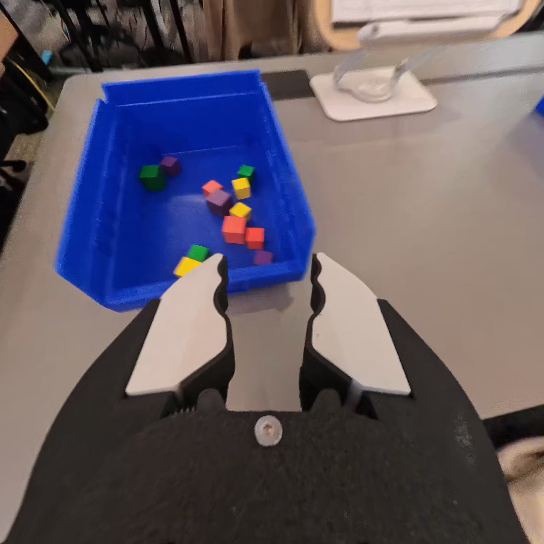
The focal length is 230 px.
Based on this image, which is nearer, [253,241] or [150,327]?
[150,327]

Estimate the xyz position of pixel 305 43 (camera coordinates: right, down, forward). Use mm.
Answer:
(209, -1415, 1411)

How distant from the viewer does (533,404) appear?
22.8 centimetres

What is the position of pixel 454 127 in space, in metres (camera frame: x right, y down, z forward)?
(0.342, -0.272, 0.429)

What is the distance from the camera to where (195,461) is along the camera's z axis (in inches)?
1.75

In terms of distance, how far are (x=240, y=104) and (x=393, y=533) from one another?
0.433 metres

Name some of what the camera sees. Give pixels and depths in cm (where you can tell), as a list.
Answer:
- grey bench (397,235): 31.8 cm
- green cube (152,176): 32.9 cm
- blue bin (97,182): 24.9 cm
- larger purple cube (219,202): 30.7 cm
- yellow cube (186,265)
- pinkish-red cube (212,187): 32.6 cm

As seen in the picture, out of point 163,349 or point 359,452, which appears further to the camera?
point 163,349

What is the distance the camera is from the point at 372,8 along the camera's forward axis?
30.3cm

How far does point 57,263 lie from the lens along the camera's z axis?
0.600 feet

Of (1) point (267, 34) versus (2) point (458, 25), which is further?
(1) point (267, 34)

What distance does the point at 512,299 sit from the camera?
0.276 meters

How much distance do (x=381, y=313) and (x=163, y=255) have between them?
28.7 cm

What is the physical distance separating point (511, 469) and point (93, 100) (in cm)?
91.3

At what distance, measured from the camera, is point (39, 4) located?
260.1 centimetres

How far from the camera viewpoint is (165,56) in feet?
5.845

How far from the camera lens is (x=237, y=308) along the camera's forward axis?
0.272m

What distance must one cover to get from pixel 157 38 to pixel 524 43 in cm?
229.0
